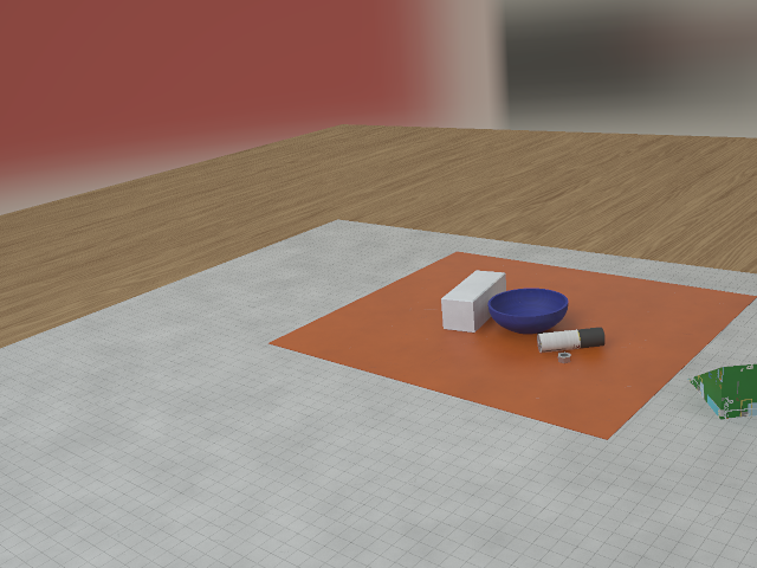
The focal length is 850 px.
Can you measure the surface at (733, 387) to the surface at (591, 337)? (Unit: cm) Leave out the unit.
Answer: 18.9
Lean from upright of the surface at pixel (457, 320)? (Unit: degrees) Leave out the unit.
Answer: 0
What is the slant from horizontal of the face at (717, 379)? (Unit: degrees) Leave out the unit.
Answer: 90
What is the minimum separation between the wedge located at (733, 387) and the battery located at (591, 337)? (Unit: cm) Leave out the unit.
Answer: 10.4
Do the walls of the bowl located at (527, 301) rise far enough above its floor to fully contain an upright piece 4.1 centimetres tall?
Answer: No.
